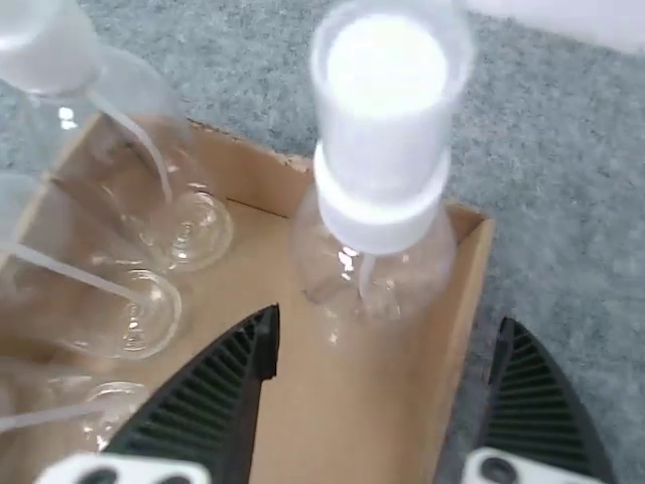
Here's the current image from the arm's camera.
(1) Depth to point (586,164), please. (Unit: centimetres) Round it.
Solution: 23 centimeters.
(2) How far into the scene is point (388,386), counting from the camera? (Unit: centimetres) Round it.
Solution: 19 centimeters.
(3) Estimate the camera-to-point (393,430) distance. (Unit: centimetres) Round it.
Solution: 19 centimeters.
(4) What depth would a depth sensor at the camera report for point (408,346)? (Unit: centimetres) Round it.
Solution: 20 centimeters.
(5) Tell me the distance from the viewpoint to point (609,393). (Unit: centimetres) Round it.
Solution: 19 centimeters.
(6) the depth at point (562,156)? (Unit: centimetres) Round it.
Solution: 23 centimeters.
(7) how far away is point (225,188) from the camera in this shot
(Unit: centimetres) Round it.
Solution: 22 centimeters.
